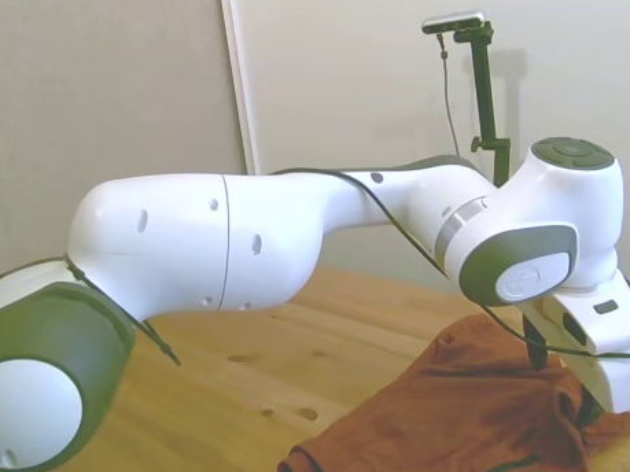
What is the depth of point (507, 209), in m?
0.479
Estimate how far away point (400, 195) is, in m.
0.559
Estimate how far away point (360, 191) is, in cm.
53.4
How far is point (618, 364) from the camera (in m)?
0.503
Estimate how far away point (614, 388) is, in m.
0.508
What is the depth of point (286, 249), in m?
0.398
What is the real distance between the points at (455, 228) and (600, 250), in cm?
13.3
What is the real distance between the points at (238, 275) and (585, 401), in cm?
44.3
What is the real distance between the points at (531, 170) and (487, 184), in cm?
5.5
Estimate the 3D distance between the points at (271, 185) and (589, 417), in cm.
46.4
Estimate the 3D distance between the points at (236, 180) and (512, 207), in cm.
24.3
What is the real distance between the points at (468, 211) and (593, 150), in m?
0.119
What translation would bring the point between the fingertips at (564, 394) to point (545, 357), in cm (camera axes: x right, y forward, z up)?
-1.2, 2.4, 3.7
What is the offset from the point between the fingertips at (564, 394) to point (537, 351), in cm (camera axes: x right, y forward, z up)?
-2.6, 1.6, 4.6
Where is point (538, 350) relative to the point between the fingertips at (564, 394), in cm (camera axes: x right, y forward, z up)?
-2.4, 1.5, 4.8
